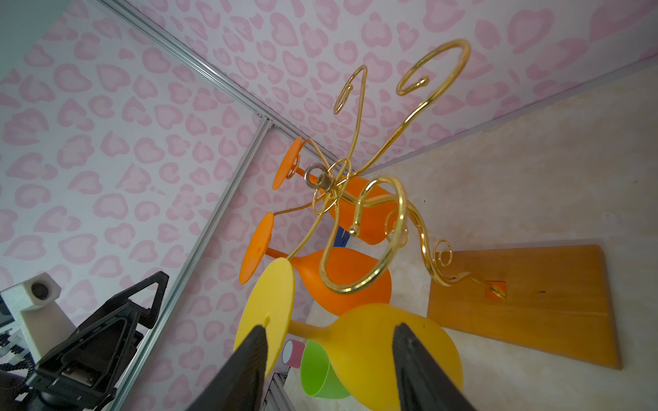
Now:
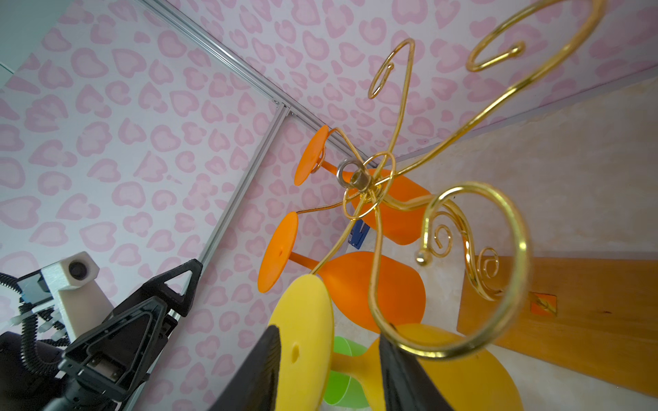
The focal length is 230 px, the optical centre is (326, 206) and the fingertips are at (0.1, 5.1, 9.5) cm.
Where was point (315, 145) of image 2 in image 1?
[290, 153]
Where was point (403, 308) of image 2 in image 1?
[372, 294]
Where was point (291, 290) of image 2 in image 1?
[265, 273]
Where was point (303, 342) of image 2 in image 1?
[273, 312]
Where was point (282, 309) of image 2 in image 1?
[257, 290]
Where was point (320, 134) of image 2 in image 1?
[295, 144]
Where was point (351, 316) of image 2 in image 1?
[324, 304]
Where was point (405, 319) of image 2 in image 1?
[370, 301]
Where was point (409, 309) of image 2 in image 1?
[376, 295]
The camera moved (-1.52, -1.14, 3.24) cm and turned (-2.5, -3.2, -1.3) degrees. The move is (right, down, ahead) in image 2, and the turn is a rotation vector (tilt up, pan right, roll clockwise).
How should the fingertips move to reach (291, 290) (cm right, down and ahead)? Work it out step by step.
Same point in image 1: (265, 273)
Lens distortion: small
With the camera's turn undone = (265, 273) rotated by (2.5, 3.2, 1.3) degrees = (278, 260)
Disparity in y = 260 − 290 = -30 px
Pixels from centre = 260 − 206 = 54 px
Depth = (focal length × move down − pixels from centre × move ahead) / disparity = (230 × (-1.14) − 54 × 3.24) / (-30) = (-262.2 − 174.96) / (-30) = -437.16 / (-30) = 14.6 cm
Right of the camera ≈ -2.3 cm
Down from the camera ≈ 5.0 cm
From the fingertips = (right, down, depth) − fingertips = (-2.3, 5.0, 14.6) − (0.1, 5.1, 9.5) = (-2.4, -0.1, 5.1) cm
Between the fingers? no
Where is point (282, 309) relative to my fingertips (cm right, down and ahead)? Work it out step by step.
Same point in image 1: (257, 290)
Lens distortion: small
With the camera's turn undone = (257, 290) rotated by (2.5, 3.2, 1.3) degrees = (270, 276)
Disparity in y = 276 − 309 = -33 px
Pixels from centre = 276 − 206 = 70 px
Depth = (focal length × move down − pixels from centre × move ahead) / disparity = (230 × (-1.14) − 70 × 3.24) / (-33) = (-262.2 − 226.8) / (-33) = -489 / (-33) = 14.8 cm
Right of the camera ≈ -2.8 cm
Down from the camera ≈ 6.2 cm
From the fingertips = (right, down, depth) − fingertips = (-2.8, 6.2, 14.8) − (0.1, 5.1, 9.5) = (-2.9, 1.1, 5.3) cm
Between the fingers? no
